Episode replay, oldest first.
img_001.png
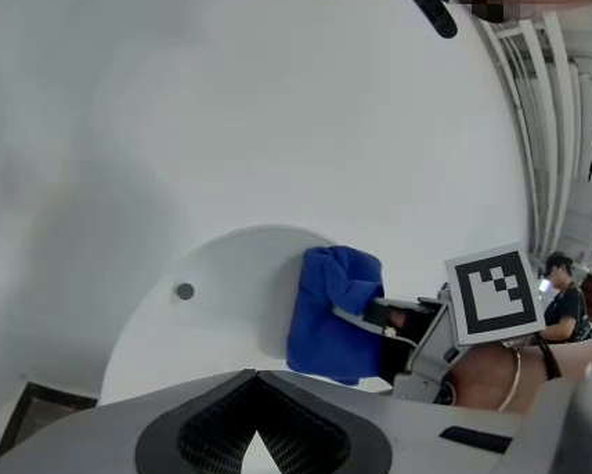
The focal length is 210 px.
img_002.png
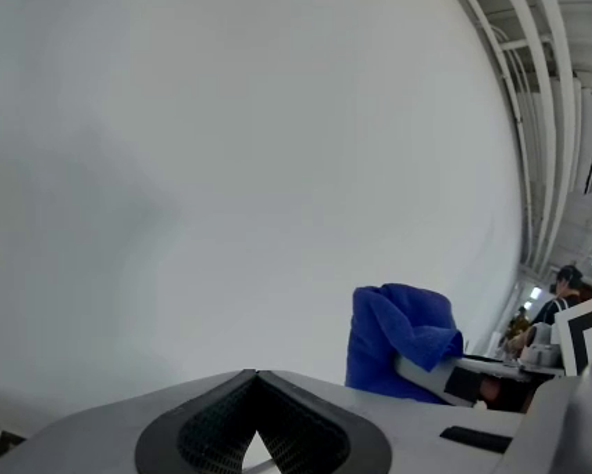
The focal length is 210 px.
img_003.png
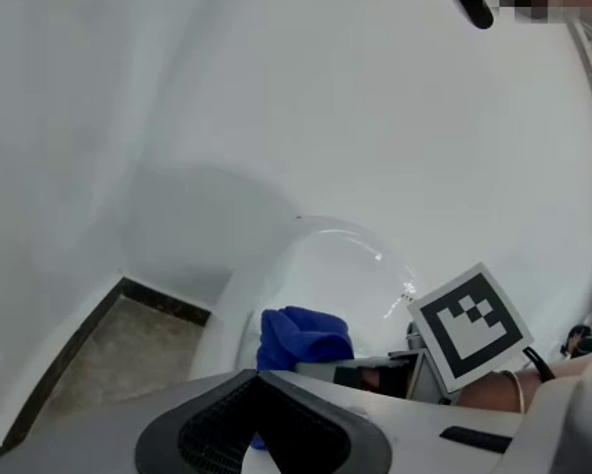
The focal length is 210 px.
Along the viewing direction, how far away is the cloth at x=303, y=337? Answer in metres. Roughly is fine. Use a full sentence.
Seen from the camera, the cloth at x=303, y=337 lies at a depth of 0.17 m.
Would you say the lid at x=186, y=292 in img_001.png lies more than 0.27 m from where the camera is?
no
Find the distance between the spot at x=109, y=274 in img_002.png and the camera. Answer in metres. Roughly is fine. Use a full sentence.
The distance from the camera to the spot at x=109, y=274 in img_002.png is 0.25 m.
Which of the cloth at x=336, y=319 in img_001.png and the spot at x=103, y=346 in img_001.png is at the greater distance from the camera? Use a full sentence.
Depth comparison of the cloth at x=336, y=319 in img_001.png and the spot at x=103, y=346 in img_001.png: the farther is the spot at x=103, y=346 in img_001.png.
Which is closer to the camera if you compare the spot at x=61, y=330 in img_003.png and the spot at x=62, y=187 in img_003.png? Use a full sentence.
Between the spot at x=61, y=330 in img_003.png and the spot at x=62, y=187 in img_003.png, the one that comes first in depth is the spot at x=62, y=187 in img_003.png.
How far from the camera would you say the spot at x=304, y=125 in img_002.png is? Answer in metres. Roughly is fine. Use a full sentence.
The scene depth at the spot at x=304, y=125 in img_002.png is 0.40 m.
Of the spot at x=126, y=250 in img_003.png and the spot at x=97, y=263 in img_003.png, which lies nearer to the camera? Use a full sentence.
Between the spot at x=126, y=250 in img_003.png and the spot at x=97, y=263 in img_003.png, the lens is nearest to the spot at x=97, y=263 in img_003.png.
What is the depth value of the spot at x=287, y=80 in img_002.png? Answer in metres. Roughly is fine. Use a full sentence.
The camera is separated from the spot at x=287, y=80 in img_002.png by 0.36 m.
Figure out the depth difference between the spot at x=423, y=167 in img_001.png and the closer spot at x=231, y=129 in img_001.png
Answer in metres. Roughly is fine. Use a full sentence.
How much farther the spot at x=423, y=167 in img_001.png is than the spot at x=231, y=129 in img_001.png from the camera: 0.36 m.
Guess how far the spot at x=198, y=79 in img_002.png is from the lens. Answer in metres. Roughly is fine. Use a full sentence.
In camera coordinates, the spot at x=198, y=79 in img_002.png has a depth of 0.28 m.
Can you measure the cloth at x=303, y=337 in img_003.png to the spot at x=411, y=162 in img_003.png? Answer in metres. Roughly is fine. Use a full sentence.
Measured point to point, the cloth at x=303, y=337 in img_003.png and the spot at x=411, y=162 in img_003.png are 0.65 m apart.
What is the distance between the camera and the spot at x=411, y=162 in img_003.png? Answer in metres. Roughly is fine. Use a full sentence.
Along the camera's viewing axis, the spot at x=411, y=162 in img_003.png is 0.62 m out.
